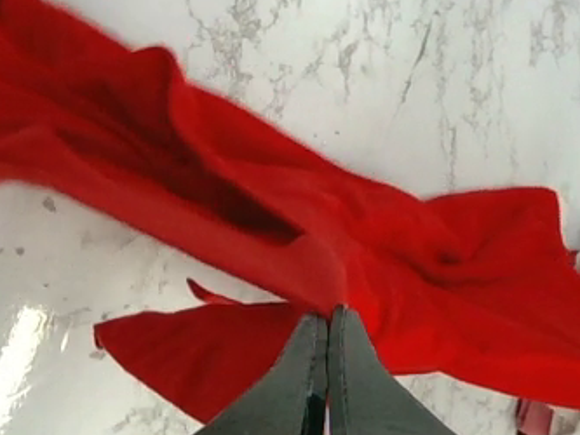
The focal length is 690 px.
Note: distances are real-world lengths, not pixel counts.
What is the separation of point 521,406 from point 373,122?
0.364 m

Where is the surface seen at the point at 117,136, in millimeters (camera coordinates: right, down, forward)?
(-107, -50, 435)

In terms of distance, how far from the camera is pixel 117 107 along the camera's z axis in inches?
16.88

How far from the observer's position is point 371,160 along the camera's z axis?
59.3cm

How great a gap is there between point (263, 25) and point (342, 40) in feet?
0.255

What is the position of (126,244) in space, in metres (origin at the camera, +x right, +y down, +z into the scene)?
(-0.110, 0.019, 0.470)

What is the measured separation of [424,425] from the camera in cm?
8.2

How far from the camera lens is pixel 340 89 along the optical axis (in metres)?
0.570

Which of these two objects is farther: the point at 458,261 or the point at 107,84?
the point at 458,261

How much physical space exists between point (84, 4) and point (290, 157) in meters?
0.172

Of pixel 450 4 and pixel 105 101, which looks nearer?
pixel 105 101

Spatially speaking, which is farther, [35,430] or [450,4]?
[450,4]

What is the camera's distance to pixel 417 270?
0.560 meters

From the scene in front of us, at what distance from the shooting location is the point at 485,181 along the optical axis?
2.246 ft

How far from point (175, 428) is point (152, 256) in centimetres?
12.8

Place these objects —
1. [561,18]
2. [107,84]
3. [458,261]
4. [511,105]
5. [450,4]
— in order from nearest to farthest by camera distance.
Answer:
[107,84], [458,261], [450,4], [511,105], [561,18]

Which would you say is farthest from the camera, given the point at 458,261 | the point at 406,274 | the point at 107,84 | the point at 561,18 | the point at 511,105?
the point at 561,18

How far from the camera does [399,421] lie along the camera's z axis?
0.083 m

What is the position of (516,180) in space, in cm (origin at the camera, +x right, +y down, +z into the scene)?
(24.1, -4.0, 71.3)

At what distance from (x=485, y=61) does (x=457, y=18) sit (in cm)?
5.7

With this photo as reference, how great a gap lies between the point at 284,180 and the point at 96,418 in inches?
8.17

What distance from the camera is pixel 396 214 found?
552 mm

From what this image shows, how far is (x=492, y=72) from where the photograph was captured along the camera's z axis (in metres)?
0.681
